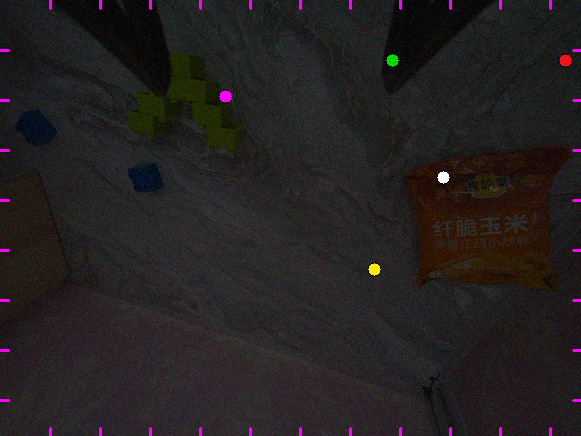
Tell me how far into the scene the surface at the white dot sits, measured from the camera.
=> 0.260 m
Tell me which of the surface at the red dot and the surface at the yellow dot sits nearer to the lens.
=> the surface at the red dot
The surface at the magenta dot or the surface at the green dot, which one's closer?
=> the surface at the green dot
